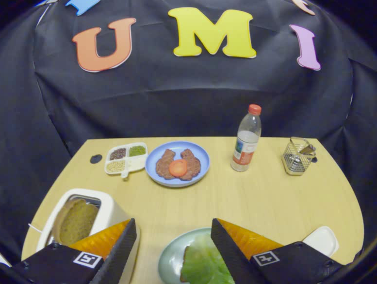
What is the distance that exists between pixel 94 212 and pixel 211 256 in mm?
242

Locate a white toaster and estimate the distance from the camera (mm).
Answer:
(108, 209), 189 mm

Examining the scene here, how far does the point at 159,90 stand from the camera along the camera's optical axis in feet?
2.151

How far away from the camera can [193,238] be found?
0.270 metres

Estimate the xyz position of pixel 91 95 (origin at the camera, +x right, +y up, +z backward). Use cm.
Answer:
(-45.5, 26.7, -61.6)

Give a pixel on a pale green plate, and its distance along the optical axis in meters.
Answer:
(168, 263), 0.219 meters

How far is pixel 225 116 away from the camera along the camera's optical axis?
2.377 ft

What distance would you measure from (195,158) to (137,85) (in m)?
0.452

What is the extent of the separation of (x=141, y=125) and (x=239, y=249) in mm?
737

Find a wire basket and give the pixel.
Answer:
(298, 157)

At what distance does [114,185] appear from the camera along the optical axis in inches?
16.73

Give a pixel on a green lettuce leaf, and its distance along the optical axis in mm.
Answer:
[205, 268], 200 mm

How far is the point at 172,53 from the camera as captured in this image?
1.843 feet

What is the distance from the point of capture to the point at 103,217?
177mm

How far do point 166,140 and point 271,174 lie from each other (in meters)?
0.427

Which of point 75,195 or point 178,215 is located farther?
point 178,215

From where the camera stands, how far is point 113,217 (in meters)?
0.190

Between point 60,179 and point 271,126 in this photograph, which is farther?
point 271,126

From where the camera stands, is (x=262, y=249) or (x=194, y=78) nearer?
(x=262, y=249)

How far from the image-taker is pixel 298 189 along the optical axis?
38.5 centimetres

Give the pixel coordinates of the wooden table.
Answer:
[273,205]

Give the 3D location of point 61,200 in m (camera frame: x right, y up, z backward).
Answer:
(-0.225, -0.116, -0.189)

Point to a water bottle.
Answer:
[246,139]
